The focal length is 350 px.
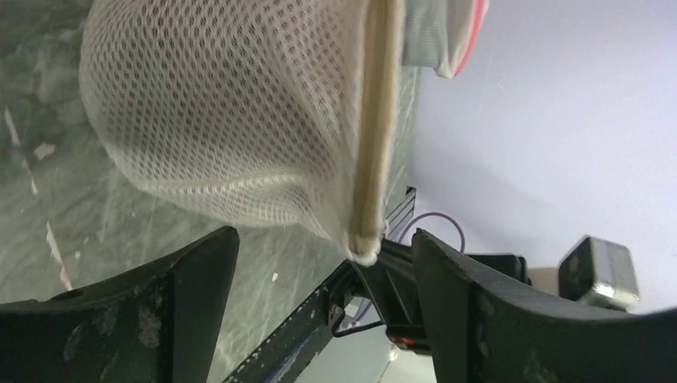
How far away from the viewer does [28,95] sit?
156mm

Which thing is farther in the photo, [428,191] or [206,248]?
[428,191]

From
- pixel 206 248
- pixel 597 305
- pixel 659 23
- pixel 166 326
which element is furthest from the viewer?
pixel 659 23

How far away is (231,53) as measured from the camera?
127mm

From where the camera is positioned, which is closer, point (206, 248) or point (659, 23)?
point (206, 248)

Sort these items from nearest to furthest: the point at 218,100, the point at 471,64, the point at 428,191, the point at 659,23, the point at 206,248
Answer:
the point at 206,248, the point at 218,100, the point at 659,23, the point at 471,64, the point at 428,191

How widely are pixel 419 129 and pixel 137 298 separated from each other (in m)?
0.704

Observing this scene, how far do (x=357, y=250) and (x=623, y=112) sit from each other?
2.011 feet

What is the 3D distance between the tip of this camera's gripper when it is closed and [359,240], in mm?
16

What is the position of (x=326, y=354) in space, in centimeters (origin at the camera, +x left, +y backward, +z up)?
(1.7, -55.1, -25.8)

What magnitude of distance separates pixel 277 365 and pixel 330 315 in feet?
0.380

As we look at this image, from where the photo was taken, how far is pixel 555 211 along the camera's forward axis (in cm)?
64.5

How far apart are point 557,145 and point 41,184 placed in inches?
27.45

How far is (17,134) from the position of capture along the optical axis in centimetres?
15.6

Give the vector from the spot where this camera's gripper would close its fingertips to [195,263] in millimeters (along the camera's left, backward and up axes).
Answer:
(37, 44, -4)

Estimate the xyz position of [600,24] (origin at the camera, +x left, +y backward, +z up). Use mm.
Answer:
(-403, -522, 260)

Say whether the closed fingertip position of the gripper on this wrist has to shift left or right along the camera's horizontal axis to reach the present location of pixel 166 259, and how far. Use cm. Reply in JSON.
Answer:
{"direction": "left", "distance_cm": 4.5}

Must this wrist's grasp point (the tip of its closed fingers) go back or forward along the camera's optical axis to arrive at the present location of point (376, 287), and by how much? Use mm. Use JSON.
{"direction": "forward", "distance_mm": 111}

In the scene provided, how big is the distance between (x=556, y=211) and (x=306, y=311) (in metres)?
0.508

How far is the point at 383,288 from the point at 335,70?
0.593 feet

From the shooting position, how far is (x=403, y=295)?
0.250 m

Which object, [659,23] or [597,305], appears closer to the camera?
[597,305]

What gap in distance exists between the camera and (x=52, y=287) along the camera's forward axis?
0.184m

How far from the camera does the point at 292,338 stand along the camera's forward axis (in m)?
0.436

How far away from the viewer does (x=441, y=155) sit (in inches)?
28.39

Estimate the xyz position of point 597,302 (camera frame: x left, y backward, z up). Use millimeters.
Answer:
(-150, -197, -63)

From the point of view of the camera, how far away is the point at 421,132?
0.726 m
